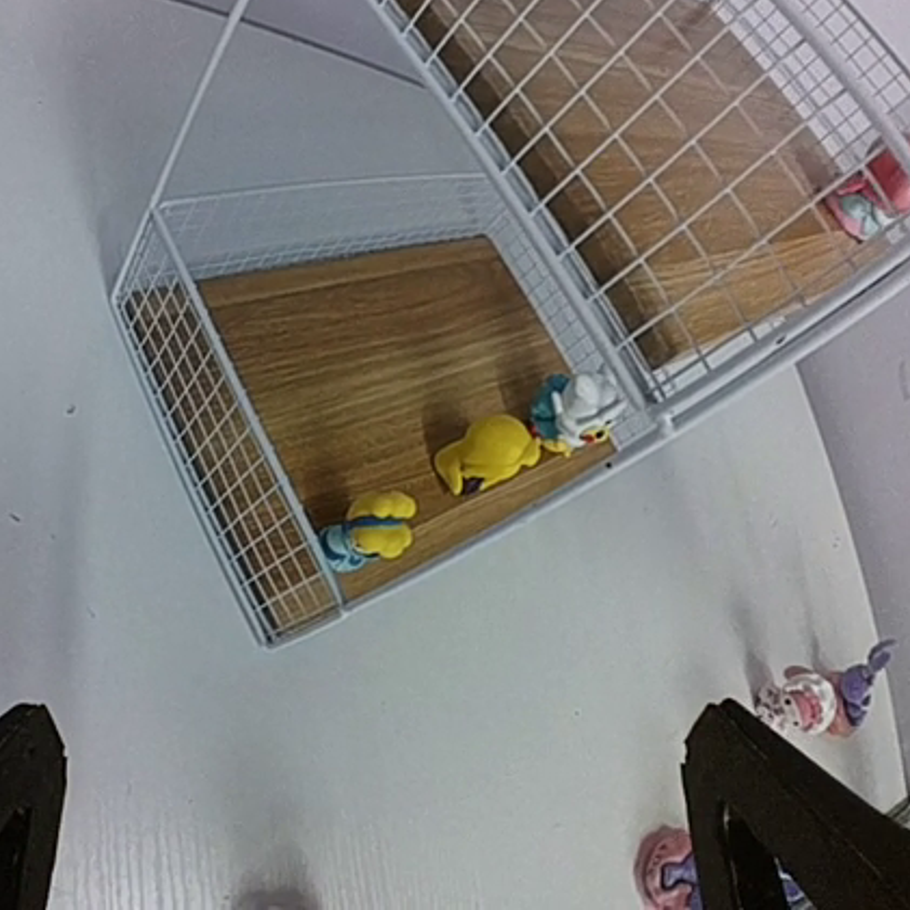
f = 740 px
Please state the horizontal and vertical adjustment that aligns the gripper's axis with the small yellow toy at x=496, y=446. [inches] right: 2 in, down: 4 in
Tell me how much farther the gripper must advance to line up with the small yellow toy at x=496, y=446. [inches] roughly 11 in
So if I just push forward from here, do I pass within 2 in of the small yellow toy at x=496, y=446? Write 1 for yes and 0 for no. 0
